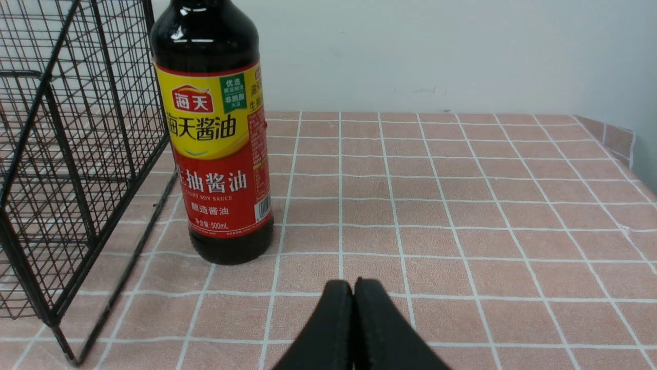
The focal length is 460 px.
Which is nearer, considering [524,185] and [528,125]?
[524,185]

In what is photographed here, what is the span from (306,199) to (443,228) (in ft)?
0.425

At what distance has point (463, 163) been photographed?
0.505 metres

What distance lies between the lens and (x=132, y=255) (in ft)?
1.219

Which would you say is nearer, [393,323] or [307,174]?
[393,323]

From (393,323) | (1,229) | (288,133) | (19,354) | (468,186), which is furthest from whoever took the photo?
(288,133)

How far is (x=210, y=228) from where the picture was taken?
1.118 feet

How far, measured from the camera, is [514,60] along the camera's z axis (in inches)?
22.17

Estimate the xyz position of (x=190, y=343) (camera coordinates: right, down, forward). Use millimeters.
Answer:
(-97, 98, 307)

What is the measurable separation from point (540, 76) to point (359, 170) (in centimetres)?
27.0

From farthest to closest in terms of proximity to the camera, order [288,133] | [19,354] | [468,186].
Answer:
[288,133] → [468,186] → [19,354]

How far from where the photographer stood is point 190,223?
35.3 cm

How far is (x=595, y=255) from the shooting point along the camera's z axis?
389 millimetres

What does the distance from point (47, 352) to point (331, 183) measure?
27.0 centimetres

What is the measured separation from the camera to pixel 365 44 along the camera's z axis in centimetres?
55.2

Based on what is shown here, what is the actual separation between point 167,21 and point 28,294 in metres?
0.168

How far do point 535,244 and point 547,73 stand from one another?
0.894ft

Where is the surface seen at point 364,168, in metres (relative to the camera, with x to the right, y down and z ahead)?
(0.028, -0.026, 0.491)

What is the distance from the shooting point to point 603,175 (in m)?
0.490

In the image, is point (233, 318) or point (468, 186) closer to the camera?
point (233, 318)

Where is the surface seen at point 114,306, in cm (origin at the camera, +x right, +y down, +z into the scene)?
(-15.7, 8.0, 33.0)

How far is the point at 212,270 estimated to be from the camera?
0.362 meters

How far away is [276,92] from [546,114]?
350mm
